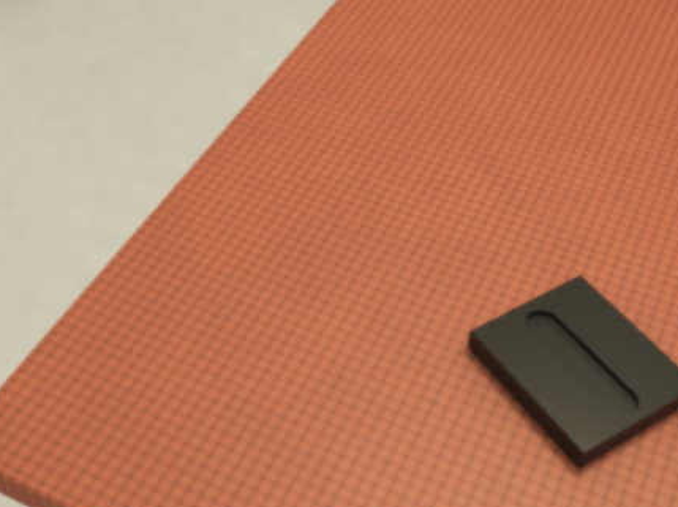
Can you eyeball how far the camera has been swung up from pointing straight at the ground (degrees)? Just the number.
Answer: 44
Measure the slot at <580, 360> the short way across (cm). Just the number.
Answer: 2.6
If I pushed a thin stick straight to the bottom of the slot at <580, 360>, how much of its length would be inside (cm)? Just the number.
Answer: 0.6
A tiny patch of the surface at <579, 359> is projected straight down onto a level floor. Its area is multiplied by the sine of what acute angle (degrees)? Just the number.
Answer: 89
